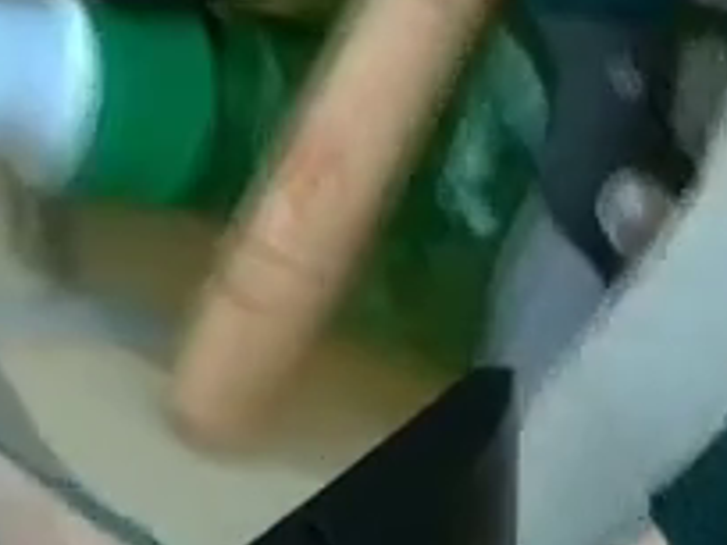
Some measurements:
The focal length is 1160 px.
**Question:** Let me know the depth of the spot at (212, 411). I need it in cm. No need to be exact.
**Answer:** approximately 15 cm

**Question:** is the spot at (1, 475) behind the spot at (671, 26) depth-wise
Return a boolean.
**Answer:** true

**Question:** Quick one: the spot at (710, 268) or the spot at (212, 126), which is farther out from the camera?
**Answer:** the spot at (212, 126)

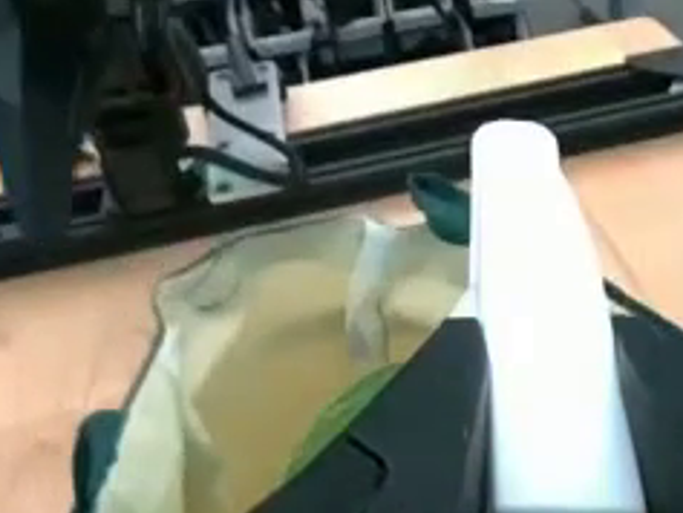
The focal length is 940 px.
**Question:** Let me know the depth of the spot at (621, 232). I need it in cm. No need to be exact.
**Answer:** approximately 50 cm

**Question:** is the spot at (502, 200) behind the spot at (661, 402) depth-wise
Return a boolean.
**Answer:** true

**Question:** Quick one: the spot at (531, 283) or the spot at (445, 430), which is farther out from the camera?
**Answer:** the spot at (531, 283)

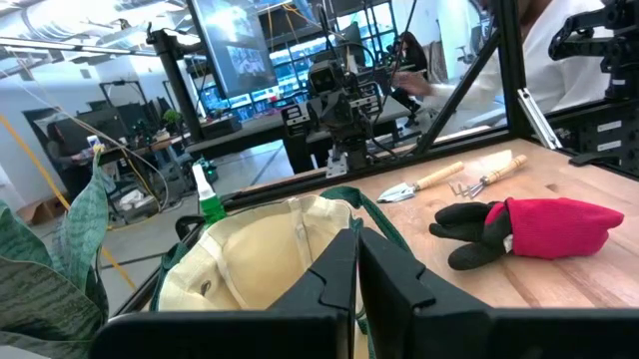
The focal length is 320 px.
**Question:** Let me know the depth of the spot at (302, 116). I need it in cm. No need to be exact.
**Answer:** approximately 61 cm

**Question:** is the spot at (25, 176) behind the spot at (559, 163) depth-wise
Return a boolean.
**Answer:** true

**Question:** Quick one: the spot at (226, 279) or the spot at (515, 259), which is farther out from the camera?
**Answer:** the spot at (515, 259)

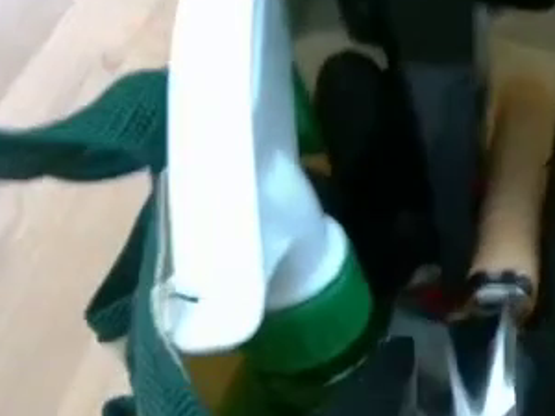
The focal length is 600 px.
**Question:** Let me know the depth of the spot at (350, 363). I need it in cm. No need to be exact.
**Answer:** approximately 12 cm

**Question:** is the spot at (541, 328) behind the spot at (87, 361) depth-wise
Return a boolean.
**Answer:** false

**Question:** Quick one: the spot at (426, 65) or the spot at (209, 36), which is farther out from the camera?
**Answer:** the spot at (426, 65)

